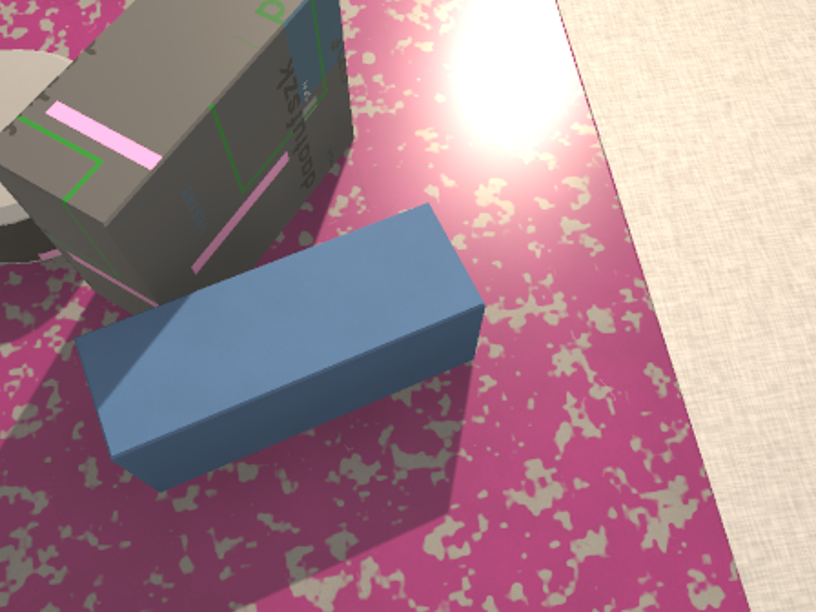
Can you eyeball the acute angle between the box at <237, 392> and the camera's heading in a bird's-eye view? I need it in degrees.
About 66°.
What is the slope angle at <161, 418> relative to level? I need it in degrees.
About 0°.
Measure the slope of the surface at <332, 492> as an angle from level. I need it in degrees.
About 0°.
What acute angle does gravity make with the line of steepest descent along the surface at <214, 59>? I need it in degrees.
About 90°.
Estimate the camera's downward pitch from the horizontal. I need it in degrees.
About 63°.
